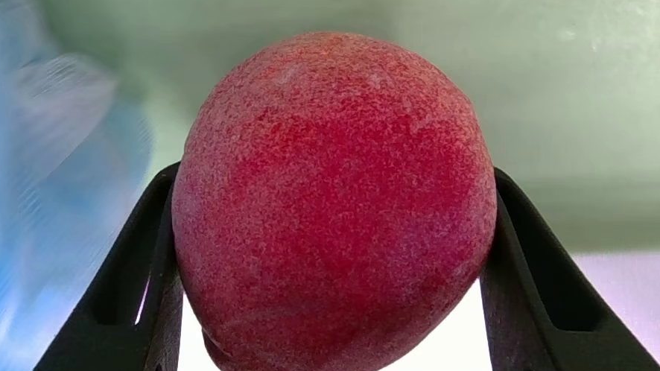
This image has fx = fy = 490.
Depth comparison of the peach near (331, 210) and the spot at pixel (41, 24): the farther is the spot at pixel (41, 24).
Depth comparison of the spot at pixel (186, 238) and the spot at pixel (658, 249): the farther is the spot at pixel (658, 249).
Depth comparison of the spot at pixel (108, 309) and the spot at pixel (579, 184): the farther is the spot at pixel (579, 184).
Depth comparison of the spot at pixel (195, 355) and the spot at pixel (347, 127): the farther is the spot at pixel (195, 355).
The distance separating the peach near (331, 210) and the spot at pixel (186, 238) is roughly 3.0 centimetres.
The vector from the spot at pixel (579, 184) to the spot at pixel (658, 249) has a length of 4.3 centimetres.
